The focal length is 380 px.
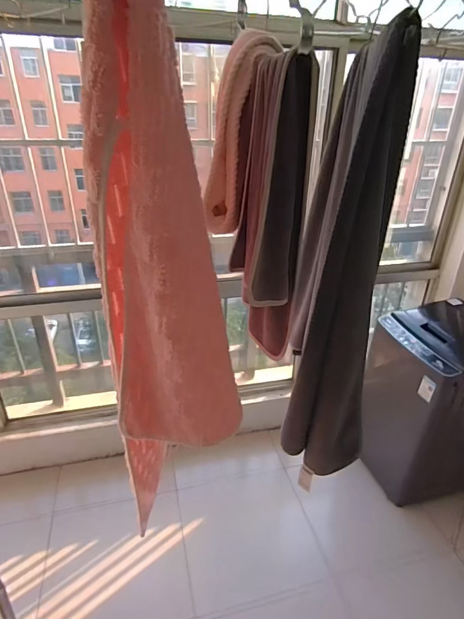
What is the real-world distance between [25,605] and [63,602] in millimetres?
141

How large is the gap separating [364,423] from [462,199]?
1.328 m

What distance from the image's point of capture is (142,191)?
13.78 inches

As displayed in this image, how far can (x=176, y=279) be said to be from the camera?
1.295 feet

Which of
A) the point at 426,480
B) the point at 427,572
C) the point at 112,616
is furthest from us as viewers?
the point at 426,480

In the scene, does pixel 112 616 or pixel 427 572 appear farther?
pixel 427 572

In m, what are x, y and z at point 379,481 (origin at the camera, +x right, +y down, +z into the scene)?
(0.784, 0.913, 2.041)

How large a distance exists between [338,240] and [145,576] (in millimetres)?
1816

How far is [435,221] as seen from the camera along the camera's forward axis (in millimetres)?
2291

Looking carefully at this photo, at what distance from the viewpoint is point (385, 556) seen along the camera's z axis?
1.771m

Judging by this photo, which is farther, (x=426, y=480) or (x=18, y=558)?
(x=426, y=480)

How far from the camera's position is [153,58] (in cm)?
31.4

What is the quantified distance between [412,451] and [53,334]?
6.358ft

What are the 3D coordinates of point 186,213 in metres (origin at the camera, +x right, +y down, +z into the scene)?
(-0.046, -0.097, 0.386)

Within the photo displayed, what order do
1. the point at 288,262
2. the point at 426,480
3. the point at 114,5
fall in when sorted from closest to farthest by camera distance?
the point at 114,5 < the point at 288,262 < the point at 426,480

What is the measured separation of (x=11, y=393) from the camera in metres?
2.010

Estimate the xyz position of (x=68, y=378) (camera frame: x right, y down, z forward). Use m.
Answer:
(-0.933, 0.391, 2.192)

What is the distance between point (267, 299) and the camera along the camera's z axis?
1.717 feet

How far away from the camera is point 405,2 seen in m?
1.039

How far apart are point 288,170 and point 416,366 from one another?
1550 mm

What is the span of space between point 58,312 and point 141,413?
5.753ft

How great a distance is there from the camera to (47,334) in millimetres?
2051

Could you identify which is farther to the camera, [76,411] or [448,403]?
[76,411]
